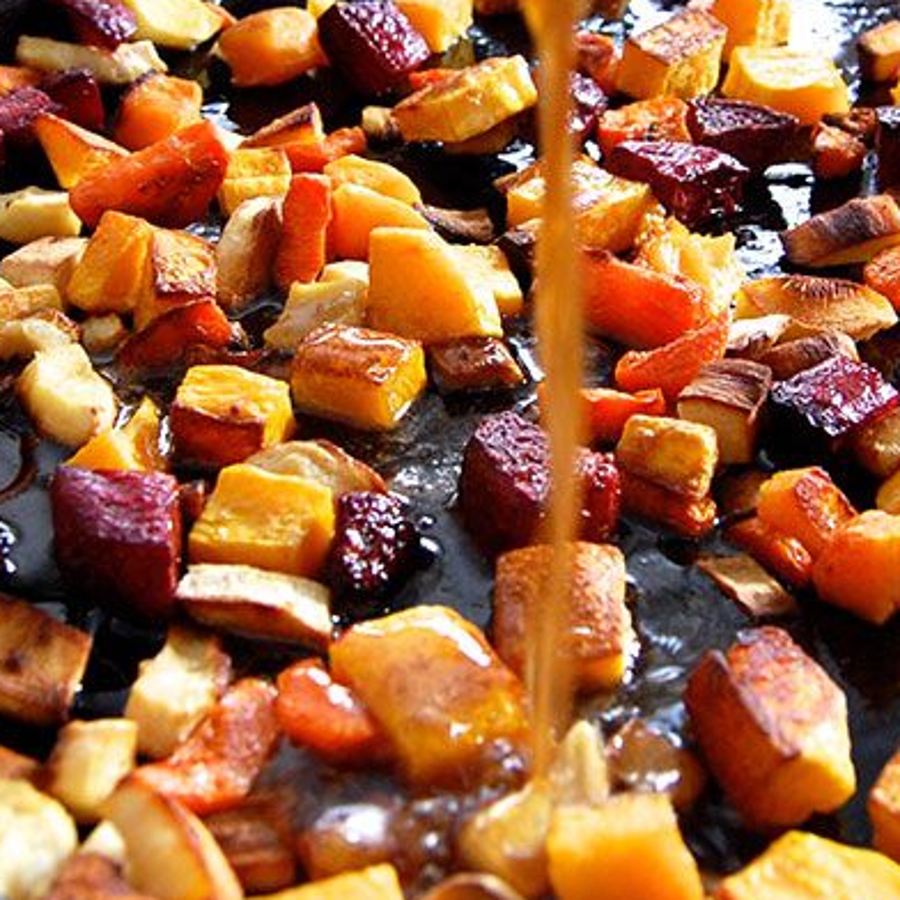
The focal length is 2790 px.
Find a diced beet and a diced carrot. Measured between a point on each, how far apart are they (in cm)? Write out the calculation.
Diced beet: at (526, 485), depth ≈ 41.2 cm
Diced carrot: at (157, 180), depth ≈ 49.9 cm
Offset in the image plane ≈ 8.2 cm
Depth offset = 49.9 - 41.2 = 8.7 cm
Total distance = sqrt(offset in the image plane^2 + depth offset^2) = sqrt(8.2^2 + 8.7^2) = 12.0 cm
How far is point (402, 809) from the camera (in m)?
0.364
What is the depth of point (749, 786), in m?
0.363
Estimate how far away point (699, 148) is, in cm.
51.0
